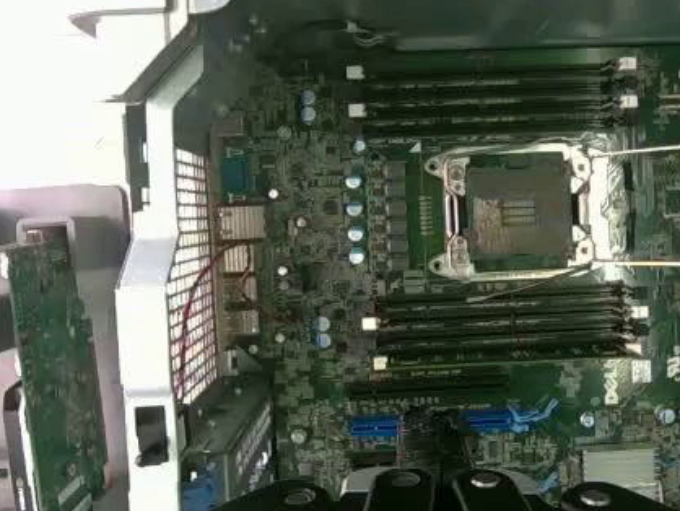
(1) what is distance of the spot at [314, 430] to the camera
In inches, please. Round it.
Solution: around 15 inches
(2) Quick one: depth of the spot at [173, 72] (inches)? Round it.
Solution: around 9 inches
(3) What's the distance to the spot at [101, 184] from the camera position (inches)? Round it.
Solution: around 15 inches
(4) How much distance separates the camera from the spot at [313, 347] (inches)? Round it.
Solution: around 14 inches
(5) What distance separates the spot at [588, 336] from the camera (inches)? Round it.
Solution: around 14 inches
(6) From where this photo was taken, how far away is the spot at [59, 433] (inches)? Round it.
Solution: around 13 inches
